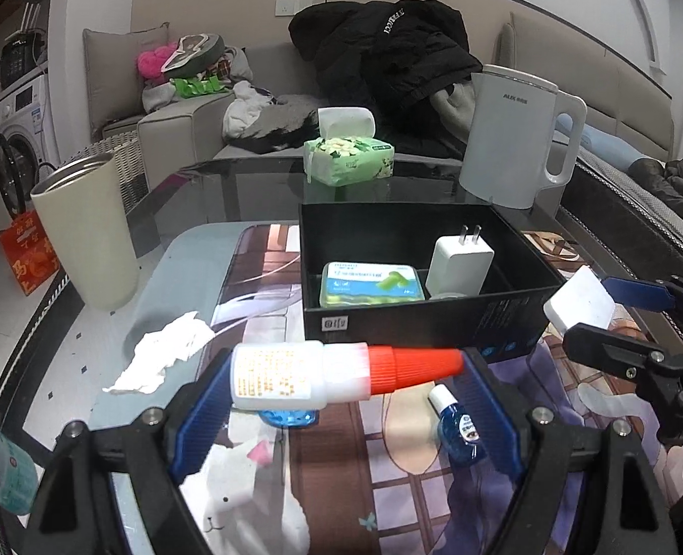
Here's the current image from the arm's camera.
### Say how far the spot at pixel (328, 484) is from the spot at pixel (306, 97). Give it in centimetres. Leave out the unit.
124.0

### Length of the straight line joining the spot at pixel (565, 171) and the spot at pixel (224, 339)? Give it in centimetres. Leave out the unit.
54.4

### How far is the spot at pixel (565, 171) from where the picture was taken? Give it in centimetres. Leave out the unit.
39.6

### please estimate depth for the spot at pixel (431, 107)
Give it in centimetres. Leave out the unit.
83.5

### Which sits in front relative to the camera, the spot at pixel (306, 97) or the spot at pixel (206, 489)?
spot at pixel (206, 489)

